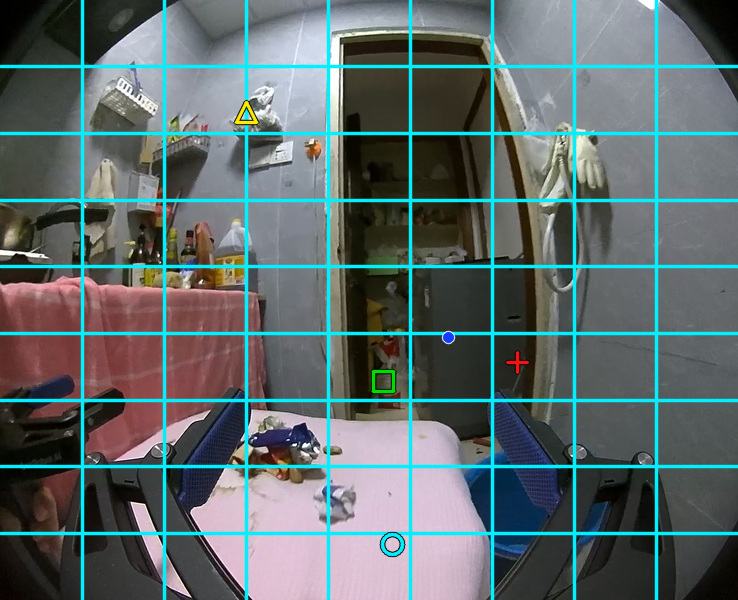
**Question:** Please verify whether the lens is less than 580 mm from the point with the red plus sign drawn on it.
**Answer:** no

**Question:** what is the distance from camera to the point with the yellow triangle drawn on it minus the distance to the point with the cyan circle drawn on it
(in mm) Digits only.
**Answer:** 642

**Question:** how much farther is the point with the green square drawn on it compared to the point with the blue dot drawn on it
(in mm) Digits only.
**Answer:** 545

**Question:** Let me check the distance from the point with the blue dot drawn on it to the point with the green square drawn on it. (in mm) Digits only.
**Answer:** 695

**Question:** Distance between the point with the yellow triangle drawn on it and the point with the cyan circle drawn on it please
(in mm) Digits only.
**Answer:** 1203

